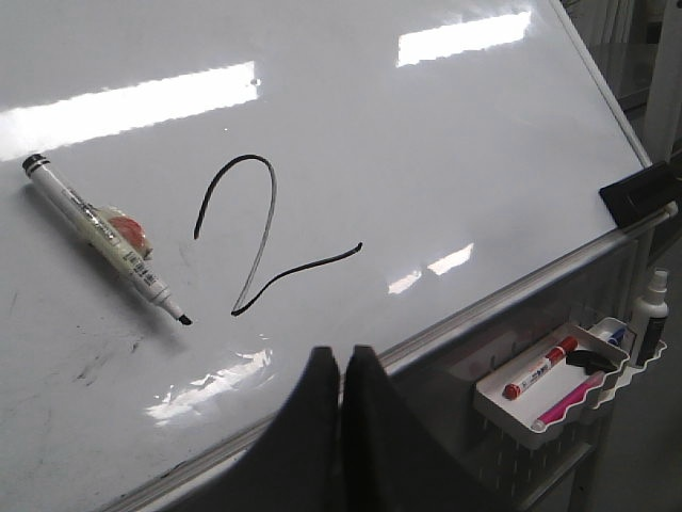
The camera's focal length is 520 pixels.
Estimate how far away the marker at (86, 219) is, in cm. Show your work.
Real size: about 13.6 cm
Edge pixels: (27, 159), (189, 324)
Apparent size = sqrt((189 - 27)^2 + (324 - 159)^2) = 231 px
Distance = focal length * real size / apparent size = 520 * 13.6 / 231 = 30.6 cm
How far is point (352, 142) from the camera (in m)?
0.453
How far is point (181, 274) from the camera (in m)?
0.350
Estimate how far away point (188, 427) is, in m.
0.321
